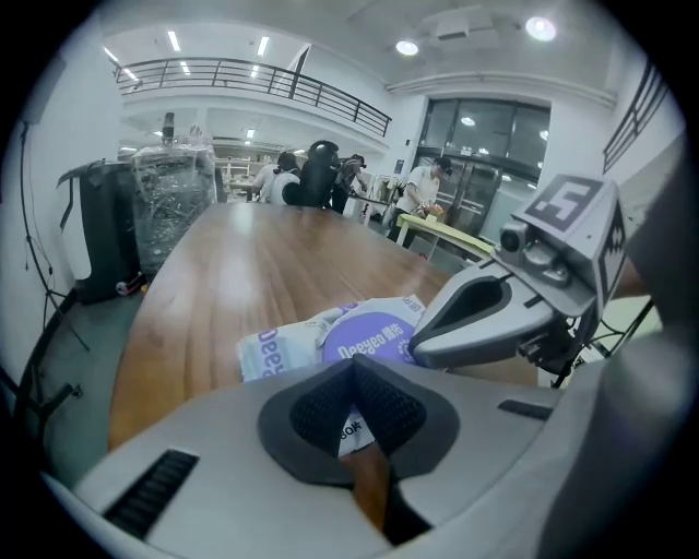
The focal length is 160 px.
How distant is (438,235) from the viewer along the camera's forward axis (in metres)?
1.281

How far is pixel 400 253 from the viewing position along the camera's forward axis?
0.460 m

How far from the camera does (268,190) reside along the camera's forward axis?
1067 millimetres

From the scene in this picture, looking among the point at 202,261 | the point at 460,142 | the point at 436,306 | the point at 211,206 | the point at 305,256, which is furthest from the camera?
the point at 460,142

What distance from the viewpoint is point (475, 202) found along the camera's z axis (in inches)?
128.04

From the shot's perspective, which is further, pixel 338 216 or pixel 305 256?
pixel 338 216

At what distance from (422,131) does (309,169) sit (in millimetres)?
5122

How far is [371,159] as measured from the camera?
5.043 m

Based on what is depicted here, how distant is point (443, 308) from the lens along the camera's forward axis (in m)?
0.126

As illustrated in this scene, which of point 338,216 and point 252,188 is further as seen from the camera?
point 252,188

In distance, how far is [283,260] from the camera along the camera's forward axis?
0.270 meters

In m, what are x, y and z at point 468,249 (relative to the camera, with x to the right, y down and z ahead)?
(0.907, -0.205, 1.124)

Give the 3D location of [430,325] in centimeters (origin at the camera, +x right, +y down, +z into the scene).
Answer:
(6.2, 3.9, 11.9)

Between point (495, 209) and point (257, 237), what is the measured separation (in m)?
4.622

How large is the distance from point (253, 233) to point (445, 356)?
1.355 feet

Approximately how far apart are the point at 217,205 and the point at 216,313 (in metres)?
0.600

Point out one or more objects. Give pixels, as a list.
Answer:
- round purple lid (372, 336)

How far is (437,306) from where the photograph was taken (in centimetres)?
13.3
